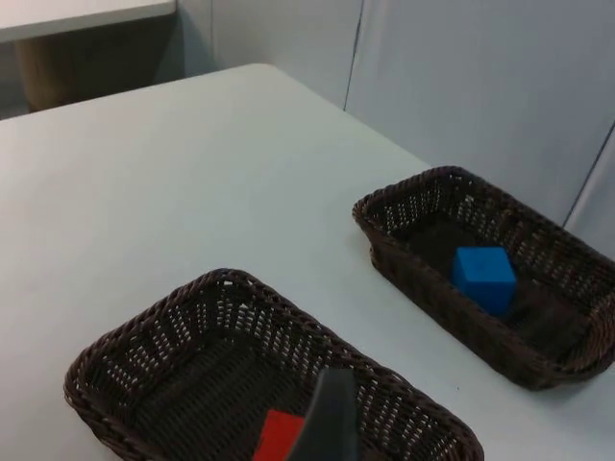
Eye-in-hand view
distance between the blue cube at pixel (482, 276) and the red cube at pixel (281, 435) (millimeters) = 271
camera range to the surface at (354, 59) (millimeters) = 910
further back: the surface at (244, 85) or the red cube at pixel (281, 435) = surface at (244, 85)
